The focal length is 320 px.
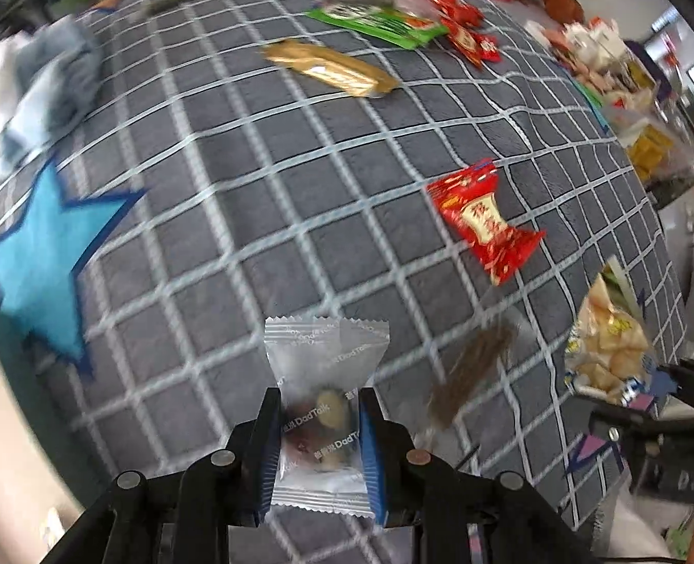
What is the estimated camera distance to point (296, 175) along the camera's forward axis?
0.161 meters

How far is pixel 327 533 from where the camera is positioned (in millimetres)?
123

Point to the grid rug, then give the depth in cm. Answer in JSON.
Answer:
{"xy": [233, 185], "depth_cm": 15.3}

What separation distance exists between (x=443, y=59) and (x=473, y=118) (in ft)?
0.237

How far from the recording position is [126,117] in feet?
0.496

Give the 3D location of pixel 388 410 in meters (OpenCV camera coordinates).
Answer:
(0.021, 0.062, 0.143)

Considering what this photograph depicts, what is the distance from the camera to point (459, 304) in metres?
0.162

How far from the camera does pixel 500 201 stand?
184 millimetres

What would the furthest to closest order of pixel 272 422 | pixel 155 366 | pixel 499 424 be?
pixel 499 424
pixel 155 366
pixel 272 422

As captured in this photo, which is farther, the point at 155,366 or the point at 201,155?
the point at 201,155

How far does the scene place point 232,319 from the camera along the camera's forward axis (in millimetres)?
139

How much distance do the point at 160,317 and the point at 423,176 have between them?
161 mm

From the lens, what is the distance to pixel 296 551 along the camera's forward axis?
117 millimetres

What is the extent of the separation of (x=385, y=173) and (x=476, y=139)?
8.3cm

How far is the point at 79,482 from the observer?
9.3 cm

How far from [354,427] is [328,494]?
2.9cm

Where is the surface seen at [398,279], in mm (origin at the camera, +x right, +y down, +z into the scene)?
(26, -2, 158)

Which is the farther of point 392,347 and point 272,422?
point 392,347

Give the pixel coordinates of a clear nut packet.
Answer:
[324,405]
